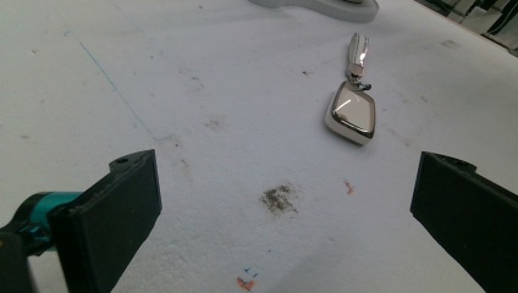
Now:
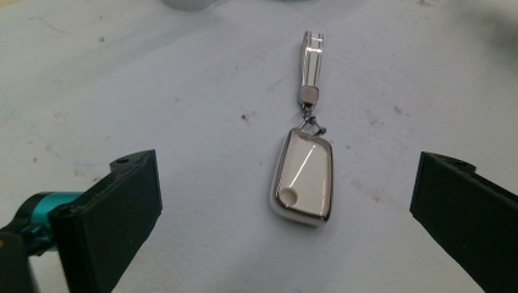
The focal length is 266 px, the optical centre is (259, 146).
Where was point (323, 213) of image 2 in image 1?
[368, 131]
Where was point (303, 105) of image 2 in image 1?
[350, 76]
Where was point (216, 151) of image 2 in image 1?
[283, 86]
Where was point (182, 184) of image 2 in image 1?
[257, 97]
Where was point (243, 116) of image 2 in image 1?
[304, 72]
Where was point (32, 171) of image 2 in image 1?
[149, 63]
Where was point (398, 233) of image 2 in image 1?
hidden
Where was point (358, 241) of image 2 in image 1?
[393, 164]
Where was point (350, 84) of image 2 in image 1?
[386, 75]
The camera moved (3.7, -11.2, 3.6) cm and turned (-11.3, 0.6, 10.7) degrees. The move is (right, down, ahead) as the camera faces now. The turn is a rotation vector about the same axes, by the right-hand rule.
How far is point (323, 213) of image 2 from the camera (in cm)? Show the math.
Same point in image 1: (368, 131)
Lens distortion: small
With the camera's turn undone = (368, 131) rotated by (11.3, -0.6, -10.7) degrees = (359, 57)
Disparity in y = 57 - 213 = -156 px
Pixels from centre = 57 - 146 = -89 px
Depth = (focal length * move down - pixels from centre * move ahead) / disparity = (266 * (-11.2) - (-89) * 3.6) / (-156) = (-2979.2 - (-320.4)) / (-156) = -2658.8 / (-156) = 17.0 cm
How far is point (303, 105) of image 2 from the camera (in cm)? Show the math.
Same point in image 1: (350, 76)
Lens distortion: small
With the camera's turn undone = (350, 76) rotated by (11.3, -0.6, -10.7) degrees = (333, -1)
Disparity in y = -1 - 105 = -106 px
Pixels from centre = -1 - 146 = -147 px
Depth = (focal length * move down - pixels from centre * move ahead) / disparity = (266 * (-11.2) - (-147) * 3.6) / (-106) = (-2979.2 - (-529.2)) / (-106) = -2450 / (-106) = 23.1 cm
